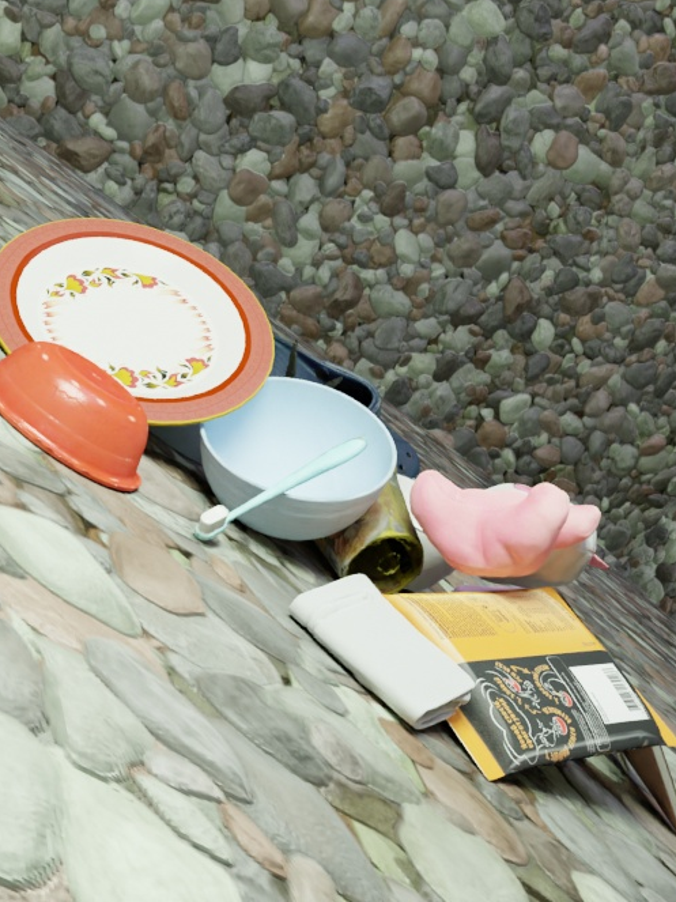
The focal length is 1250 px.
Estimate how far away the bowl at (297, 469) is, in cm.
95.6
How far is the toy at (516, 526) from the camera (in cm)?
101.8
